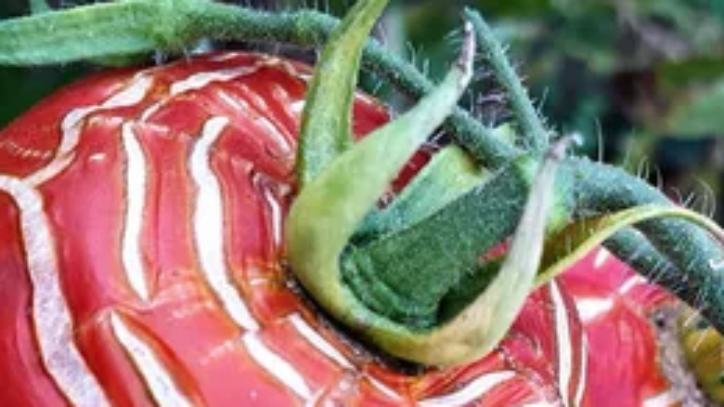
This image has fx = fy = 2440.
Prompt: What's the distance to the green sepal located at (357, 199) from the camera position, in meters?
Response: 0.227 m

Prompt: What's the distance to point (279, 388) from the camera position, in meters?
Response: 0.232 m

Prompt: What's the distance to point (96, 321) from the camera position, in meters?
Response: 0.231 m

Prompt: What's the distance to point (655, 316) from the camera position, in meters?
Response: 0.291 m

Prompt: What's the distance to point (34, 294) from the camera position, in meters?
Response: 0.234 m

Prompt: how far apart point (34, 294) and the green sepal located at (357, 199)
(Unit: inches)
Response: 1.3 in

